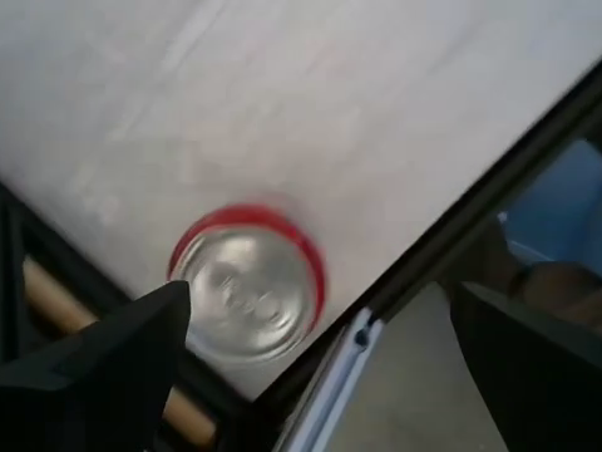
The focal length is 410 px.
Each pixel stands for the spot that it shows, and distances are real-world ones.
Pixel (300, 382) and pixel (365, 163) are 161 millimetres apart.
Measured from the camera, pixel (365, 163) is 269 millimetres away.
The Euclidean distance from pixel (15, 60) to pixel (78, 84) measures 46 millimetres.
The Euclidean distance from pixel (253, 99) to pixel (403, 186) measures 112 millimetres.
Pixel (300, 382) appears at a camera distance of 293 millimetres.
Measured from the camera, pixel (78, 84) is 260 millimetres away.
